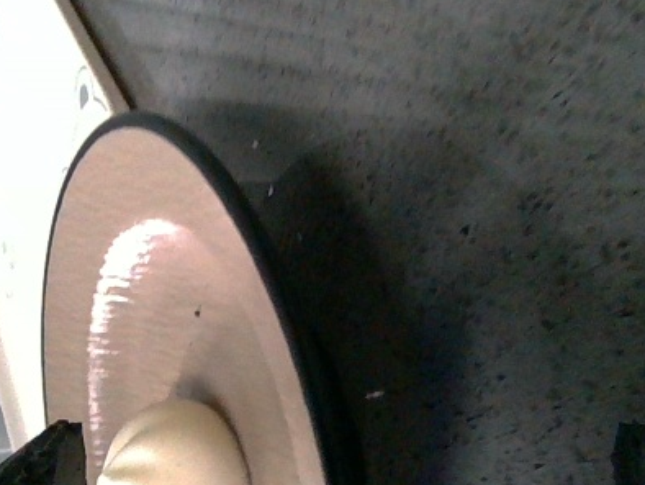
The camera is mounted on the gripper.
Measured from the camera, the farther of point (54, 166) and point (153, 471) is point (54, 166).
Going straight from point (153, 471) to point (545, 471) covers 11 cm.
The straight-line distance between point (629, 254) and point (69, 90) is 33 cm.
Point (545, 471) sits 14 cm from the camera.
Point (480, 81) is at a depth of 15 cm.
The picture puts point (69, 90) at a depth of 37 cm.
